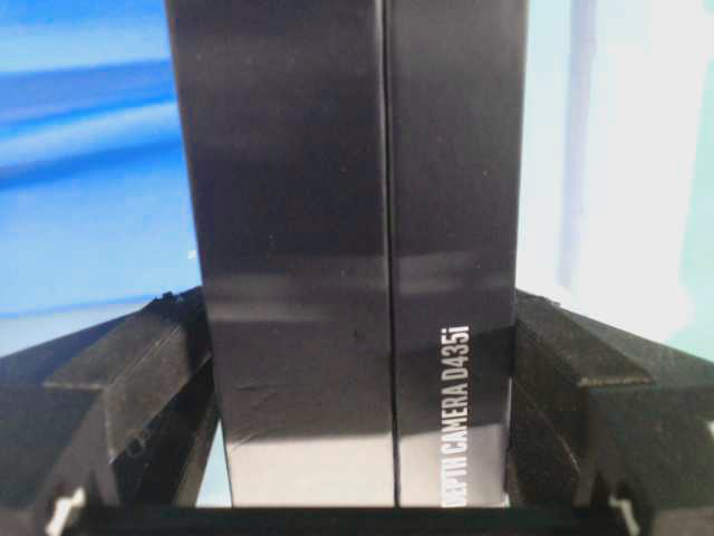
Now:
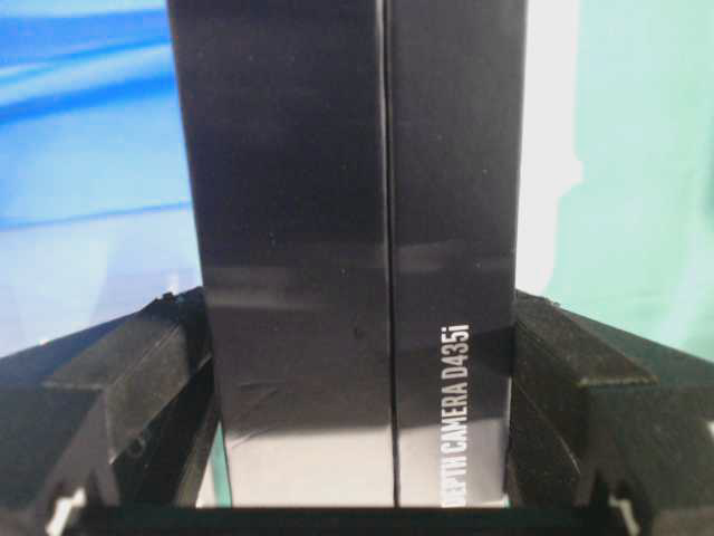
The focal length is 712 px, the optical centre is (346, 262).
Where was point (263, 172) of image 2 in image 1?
moved
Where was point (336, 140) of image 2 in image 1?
moved
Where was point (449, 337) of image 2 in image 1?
moved
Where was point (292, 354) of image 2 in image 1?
moved
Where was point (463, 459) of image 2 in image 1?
moved
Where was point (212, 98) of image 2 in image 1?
moved
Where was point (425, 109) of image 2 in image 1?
moved
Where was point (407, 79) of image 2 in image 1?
moved
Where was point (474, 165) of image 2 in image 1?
moved
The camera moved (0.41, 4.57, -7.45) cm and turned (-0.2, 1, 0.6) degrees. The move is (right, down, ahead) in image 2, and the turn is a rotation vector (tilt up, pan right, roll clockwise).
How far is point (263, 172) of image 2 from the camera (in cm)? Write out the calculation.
Same point in image 1: it moved, so can't triangulate
Depth ≈ 10.7 cm
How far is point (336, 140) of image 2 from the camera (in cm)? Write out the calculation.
Same point in image 1: it moved, so can't triangulate
Depth ≈ 10.7 cm
